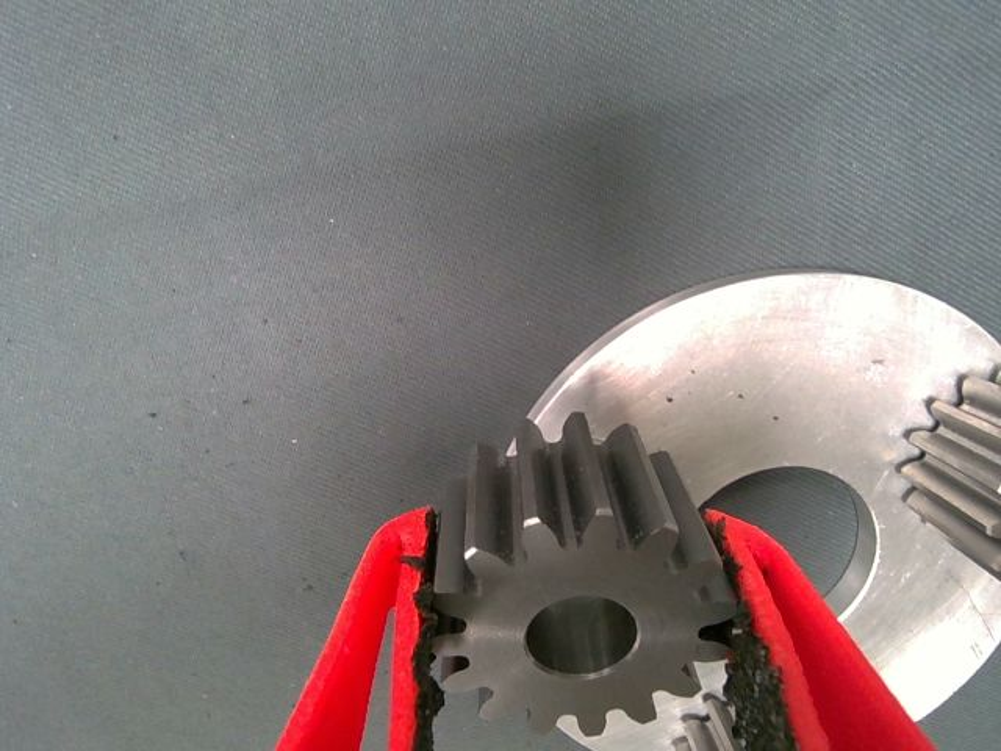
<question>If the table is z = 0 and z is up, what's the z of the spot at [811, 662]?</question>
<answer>Its height is 3.0 inches.</answer>
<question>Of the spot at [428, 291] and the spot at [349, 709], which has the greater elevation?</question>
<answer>The spot at [349, 709] is higher.</answer>
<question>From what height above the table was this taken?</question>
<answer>It's 5.1 inches up.</answer>
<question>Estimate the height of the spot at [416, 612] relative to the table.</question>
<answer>Its height is 2.6 inches.</answer>
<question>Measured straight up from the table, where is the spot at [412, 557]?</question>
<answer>It's 2.3 inches up.</answer>
